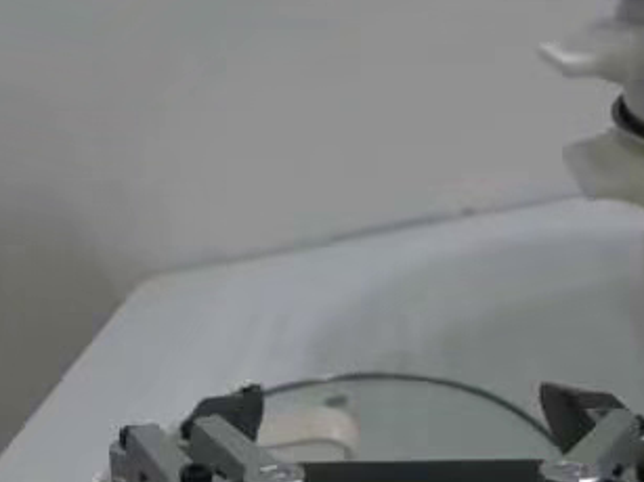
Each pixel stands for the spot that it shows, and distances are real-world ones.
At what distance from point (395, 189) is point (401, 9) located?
17.6 cm

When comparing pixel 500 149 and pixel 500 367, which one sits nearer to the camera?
pixel 500 367

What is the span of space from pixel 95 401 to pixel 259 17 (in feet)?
1.224

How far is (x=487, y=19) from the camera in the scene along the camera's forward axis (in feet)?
2.086

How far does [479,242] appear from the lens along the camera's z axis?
24.96 inches

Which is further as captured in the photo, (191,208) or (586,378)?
(191,208)

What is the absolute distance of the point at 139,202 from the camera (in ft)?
2.410

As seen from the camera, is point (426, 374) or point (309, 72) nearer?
point (426, 374)

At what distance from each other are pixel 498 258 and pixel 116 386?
0.328 metres

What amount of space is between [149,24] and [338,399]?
1.392 ft

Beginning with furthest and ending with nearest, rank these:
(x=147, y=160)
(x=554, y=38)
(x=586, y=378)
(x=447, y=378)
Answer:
1. (x=147, y=160)
2. (x=554, y=38)
3. (x=447, y=378)
4. (x=586, y=378)

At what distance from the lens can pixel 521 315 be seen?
1.607 feet

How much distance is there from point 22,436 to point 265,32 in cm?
40.6

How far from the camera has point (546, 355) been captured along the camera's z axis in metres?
0.432

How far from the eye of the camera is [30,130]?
28.33 inches

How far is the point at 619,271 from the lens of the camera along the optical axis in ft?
1.686

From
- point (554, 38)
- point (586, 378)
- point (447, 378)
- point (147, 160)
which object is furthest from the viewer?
point (147, 160)

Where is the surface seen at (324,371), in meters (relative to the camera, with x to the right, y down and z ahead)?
(0.002, 0.091, 0.484)

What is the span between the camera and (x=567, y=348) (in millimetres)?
434

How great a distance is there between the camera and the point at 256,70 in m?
0.675

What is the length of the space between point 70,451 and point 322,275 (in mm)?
268

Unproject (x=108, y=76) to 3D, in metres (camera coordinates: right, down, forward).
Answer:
(-0.210, -0.162, 0.692)

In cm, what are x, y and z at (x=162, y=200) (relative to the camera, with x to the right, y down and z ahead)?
(-16.5, -4.3, 73.1)
